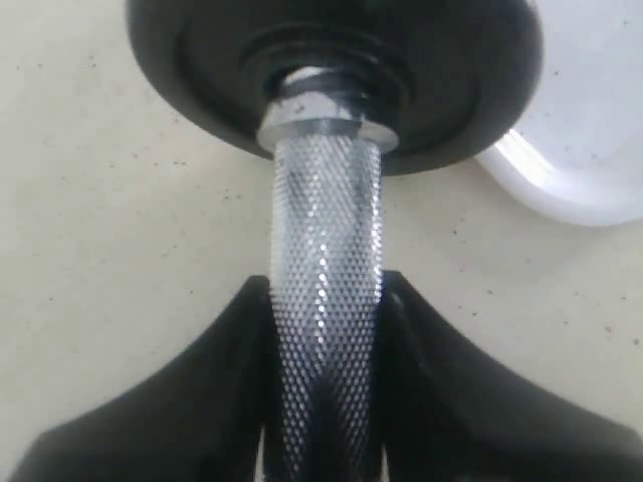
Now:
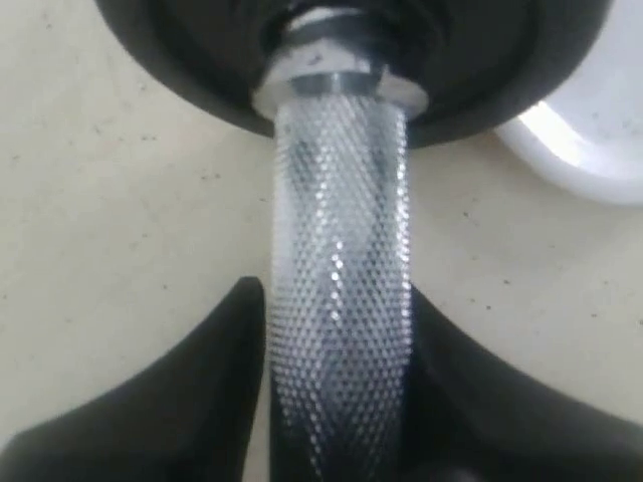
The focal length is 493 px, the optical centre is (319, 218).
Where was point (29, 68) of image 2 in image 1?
[76, 101]
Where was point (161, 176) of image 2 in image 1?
[189, 195]
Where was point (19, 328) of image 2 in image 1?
[62, 327]
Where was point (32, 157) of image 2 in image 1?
[77, 177]
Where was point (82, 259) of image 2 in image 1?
[119, 267]
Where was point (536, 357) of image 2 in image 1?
[515, 358]
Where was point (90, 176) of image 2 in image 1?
[128, 195]
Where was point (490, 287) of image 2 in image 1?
[476, 296]
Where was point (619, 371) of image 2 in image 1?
[588, 371]
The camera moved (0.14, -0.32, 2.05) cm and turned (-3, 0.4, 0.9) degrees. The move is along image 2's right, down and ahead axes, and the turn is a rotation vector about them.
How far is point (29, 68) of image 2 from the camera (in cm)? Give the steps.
Same point in image 1: (76, 101)
Lens distortion: small
Without the rotation = (76, 101) rotated by (3, -0.4, -0.9) degrees = (66, 77)
Shift in x = 66 - 29 = 37 px
Pixels from centre = 66 - 319 = -253 px
Depth = (focal length * move right - pixels from centre * move ahead) / shift = (493 * 0.14 - (-253) * 2.05) / 37 = (69.02 - (-518.65)) / 37 = 587.67 / 37 = 15.9 cm
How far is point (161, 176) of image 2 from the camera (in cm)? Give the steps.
Same point in image 1: (189, 195)
Lens distortion: small
Without the rotation = (189, 195) rotated by (3, -0.4, -0.9) degrees = (184, 171)
Shift in x = 184 - 161 = 23 px
Pixels from centre = 184 - 319 = -135 px
Depth = (focal length * move right - pixels from centre * move ahead) / shift = (493 * 0.14 - (-135) * 2.05) / 23 = (69.02 - (-276.75)) / 23 = 345.77 / 23 = 15.0 cm
